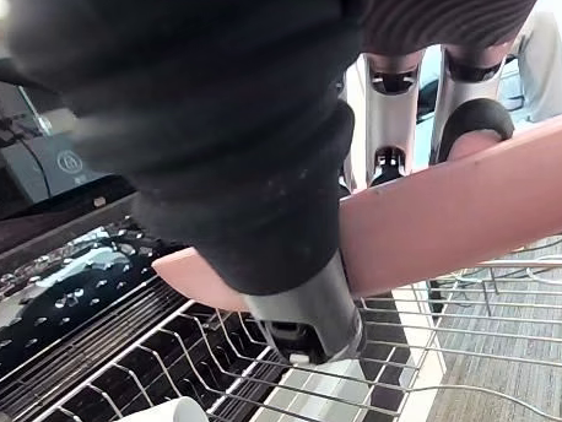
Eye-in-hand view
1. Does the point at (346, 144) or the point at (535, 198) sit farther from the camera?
the point at (535, 198)
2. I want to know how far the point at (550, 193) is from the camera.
approximately 11.2 cm
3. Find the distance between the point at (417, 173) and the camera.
approximately 11.4 cm
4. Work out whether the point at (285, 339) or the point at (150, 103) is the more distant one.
the point at (285, 339)
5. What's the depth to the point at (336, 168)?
approximately 7.8 cm
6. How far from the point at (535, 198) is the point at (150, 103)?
approximately 11.4 cm
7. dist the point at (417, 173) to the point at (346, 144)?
approximately 4.9 cm
